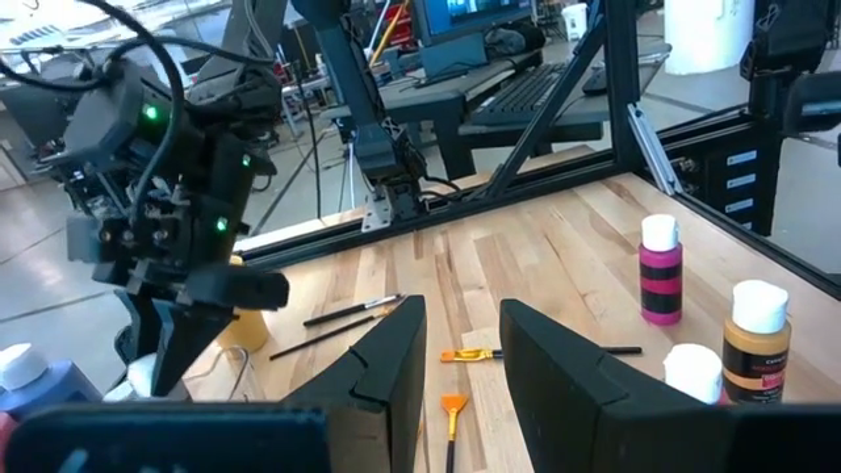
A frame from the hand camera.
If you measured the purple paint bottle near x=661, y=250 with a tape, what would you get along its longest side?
11 cm.

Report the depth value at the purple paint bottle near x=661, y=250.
39 cm.

